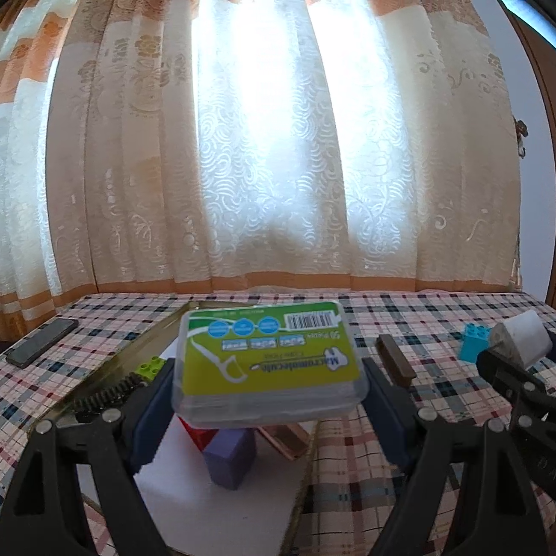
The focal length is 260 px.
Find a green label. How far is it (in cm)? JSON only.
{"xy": [239, 350], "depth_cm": 10.3}
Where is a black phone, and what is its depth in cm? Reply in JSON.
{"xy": [57, 331], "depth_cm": 34.8}
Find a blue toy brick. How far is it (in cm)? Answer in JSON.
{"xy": [474, 336], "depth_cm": 24.7}
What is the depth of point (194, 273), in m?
0.52
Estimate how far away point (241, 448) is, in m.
0.14
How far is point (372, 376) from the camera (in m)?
0.10
